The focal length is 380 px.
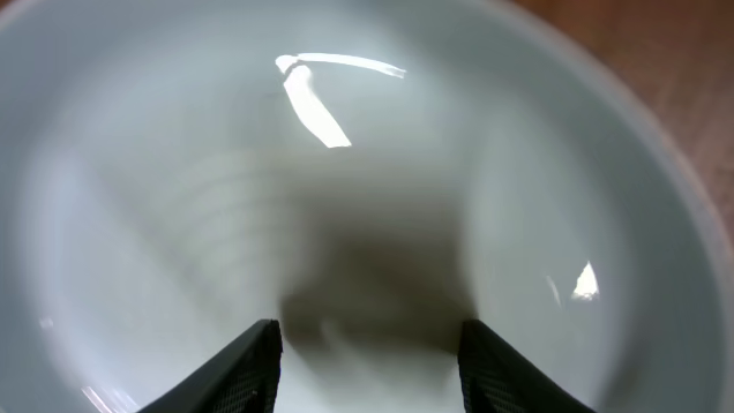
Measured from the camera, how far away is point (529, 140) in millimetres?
75

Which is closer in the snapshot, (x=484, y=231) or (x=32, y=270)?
(x=484, y=231)

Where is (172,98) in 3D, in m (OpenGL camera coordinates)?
(-0.044, 0.024, -0.084)

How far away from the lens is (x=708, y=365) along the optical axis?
0.089 metres

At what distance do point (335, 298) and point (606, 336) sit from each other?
67mm

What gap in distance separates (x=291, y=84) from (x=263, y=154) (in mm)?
17

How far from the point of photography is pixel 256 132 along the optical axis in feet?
0.276

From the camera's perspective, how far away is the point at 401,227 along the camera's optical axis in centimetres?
8.8

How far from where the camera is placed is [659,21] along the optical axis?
2.58 inches

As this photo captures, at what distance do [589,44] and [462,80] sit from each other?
23 millimetres

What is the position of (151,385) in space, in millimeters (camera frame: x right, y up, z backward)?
(-71, -59, -122)

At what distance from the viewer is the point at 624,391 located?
95mm

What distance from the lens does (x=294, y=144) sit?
84 mm

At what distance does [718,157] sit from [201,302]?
0.410 ft

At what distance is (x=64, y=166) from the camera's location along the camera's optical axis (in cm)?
9.5

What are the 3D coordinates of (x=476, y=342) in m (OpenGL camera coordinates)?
(0.024, -0.029, -0.081)

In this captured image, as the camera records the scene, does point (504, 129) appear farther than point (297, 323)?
No

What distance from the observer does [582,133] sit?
0.243 ft

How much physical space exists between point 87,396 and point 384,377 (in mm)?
103

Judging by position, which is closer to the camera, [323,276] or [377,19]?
[377,19]

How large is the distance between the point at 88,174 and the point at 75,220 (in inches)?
0.63
